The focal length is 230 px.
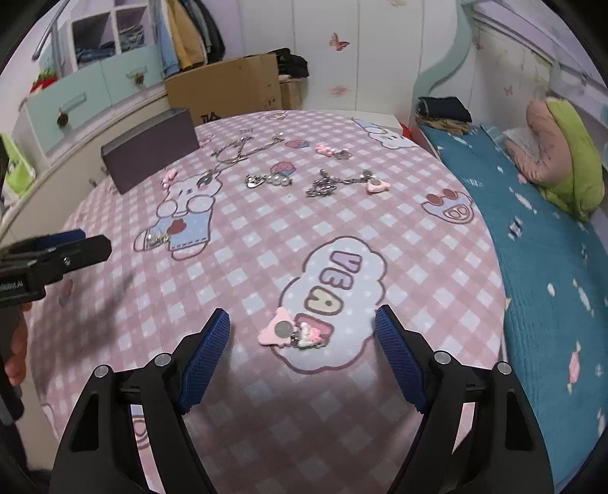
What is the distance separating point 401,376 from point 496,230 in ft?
2.407

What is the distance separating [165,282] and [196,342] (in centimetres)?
9.1

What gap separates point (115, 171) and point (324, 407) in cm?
34.4

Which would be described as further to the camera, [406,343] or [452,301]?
[452,301]

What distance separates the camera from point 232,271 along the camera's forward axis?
0.155m

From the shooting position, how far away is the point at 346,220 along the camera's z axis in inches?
7.04

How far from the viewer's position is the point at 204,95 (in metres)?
0.767

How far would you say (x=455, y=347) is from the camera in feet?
0.347

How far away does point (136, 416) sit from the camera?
0.088 m

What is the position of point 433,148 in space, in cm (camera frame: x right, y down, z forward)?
(65.5, -51.6, 93.5)

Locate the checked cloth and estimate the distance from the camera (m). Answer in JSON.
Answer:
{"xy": [380, 228], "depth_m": 0.171}

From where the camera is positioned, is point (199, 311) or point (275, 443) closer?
point (275, 443)

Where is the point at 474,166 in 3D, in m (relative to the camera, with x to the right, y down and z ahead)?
(0.779, -0.386, 0.780)

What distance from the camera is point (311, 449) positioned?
8.2cm

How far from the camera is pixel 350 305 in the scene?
0.133 metres

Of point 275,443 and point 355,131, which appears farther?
point 355,131

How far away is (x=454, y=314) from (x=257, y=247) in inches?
5.59

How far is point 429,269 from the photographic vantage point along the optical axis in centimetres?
14.3
